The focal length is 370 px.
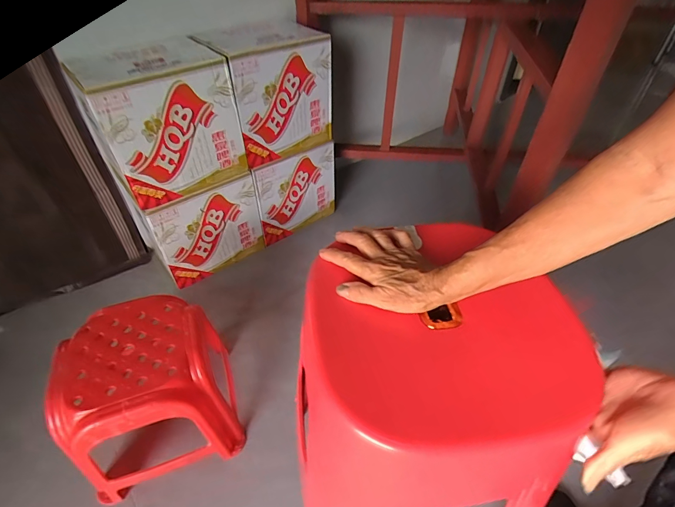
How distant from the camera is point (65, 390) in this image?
0.62 m

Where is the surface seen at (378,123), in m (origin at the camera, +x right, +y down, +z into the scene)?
(0.159, -0.510, 1.452)

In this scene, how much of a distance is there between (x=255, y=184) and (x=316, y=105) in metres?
0.29

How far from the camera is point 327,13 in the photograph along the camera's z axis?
1.03 metres

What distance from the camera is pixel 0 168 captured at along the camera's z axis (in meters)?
0.85

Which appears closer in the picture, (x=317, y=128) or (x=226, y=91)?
(x=226, y=91)

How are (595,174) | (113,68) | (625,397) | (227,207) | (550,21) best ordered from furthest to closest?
(550,21) → (227,207) → (113,68) → (625,397) → (595,174)

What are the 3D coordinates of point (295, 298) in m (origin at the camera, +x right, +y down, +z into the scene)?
(-0.150, 0.162, 1.330)

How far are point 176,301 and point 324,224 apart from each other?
0.68 meters

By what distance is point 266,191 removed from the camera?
1100 millimetres

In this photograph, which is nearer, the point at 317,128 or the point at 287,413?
the point at 287,413

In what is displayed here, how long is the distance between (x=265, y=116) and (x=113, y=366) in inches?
26.31

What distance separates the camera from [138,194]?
2.847 ft

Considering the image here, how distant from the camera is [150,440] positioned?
29.90 inches

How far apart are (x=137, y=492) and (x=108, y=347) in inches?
11.53

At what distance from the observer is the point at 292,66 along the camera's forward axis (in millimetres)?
935

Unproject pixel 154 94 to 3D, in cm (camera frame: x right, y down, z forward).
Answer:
(-37.7, -32.5, 76.1)

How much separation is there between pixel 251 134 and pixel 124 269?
2.057 feet

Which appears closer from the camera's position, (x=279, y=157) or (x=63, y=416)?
(x=63, y=416)

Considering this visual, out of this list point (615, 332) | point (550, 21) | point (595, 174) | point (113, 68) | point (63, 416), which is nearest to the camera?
point (595, 174)

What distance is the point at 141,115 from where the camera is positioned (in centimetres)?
77.1

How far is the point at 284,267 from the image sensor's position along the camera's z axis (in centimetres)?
126.1

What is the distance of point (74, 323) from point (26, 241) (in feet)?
0.84
